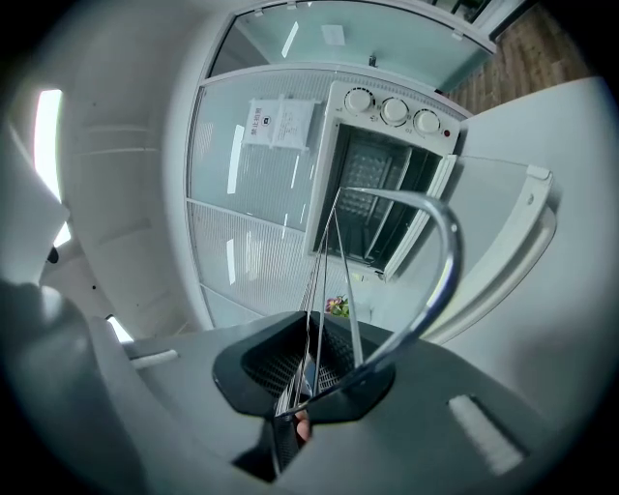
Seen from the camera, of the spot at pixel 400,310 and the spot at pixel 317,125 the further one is the spot at pixel 317,125.
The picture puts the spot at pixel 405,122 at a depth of 17.2 cm.
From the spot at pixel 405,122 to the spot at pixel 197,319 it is 342.3 cm.
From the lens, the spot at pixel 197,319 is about 215.0 cm away.
